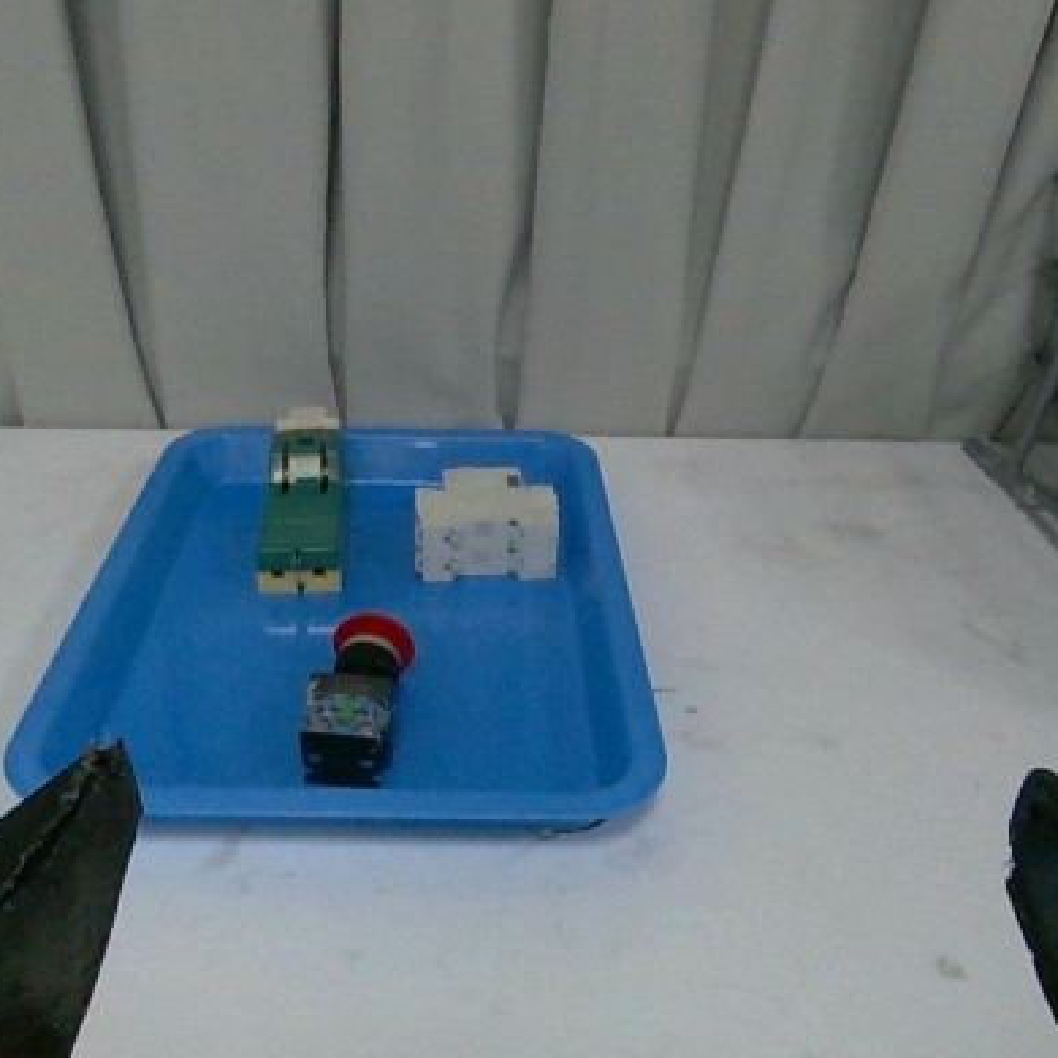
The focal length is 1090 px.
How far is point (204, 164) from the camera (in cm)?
63.7
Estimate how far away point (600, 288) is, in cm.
68.2
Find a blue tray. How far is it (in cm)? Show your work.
Pixel: (527, 717)
Edges: (78, 617), (637, 633)
Span in pixels = sqrt((637 - 78)**2 + (633 - 617)**2) = 559 px
Physical span ~ 26.3 cm
Distance from the camera = focal length * physical span / span in pixels = 1090 * 26.3 / 559 = 51.3 cm
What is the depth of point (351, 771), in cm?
45.6
